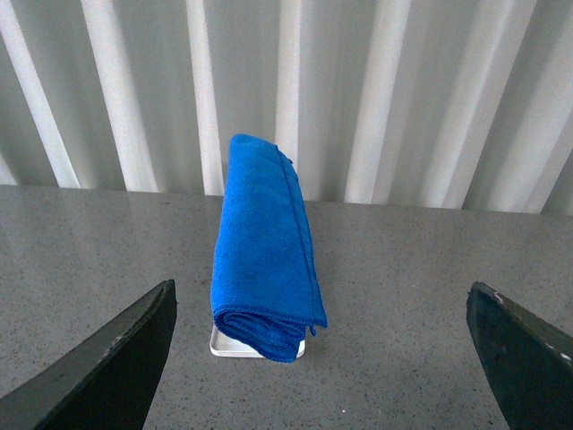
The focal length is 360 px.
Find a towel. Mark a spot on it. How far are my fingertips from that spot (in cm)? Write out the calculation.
Where the fingertips would meet: pixel (317, 295), depth ~ 10.2 cm
Towel: pixel (264, 246), depth ~ 33.6 cm
Ahead = object depth - fingertip depth = 33.6 - 10.2 = 23.4 cm
Right of the fingertips ~ -2.9 cm
Down from the fingertips ~ 0.4 cm
Straight-line distance = sqrt(ahead**2 + right**2 + down**2) = sqrt(23.4**2 + (-2.9)**2 + 0.4**2) = 23.6 cm
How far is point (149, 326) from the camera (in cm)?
8.2
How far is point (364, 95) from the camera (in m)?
0.604
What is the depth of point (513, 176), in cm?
66.9
